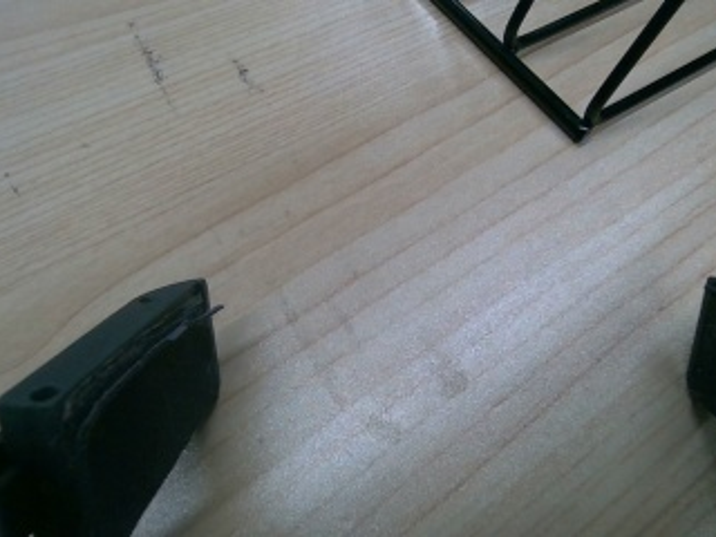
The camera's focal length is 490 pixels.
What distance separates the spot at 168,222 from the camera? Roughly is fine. 118 mm
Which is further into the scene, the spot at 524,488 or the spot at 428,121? The spot at 428,121
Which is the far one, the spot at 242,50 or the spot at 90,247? The spot at 242,50
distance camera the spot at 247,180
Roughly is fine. 121 mm
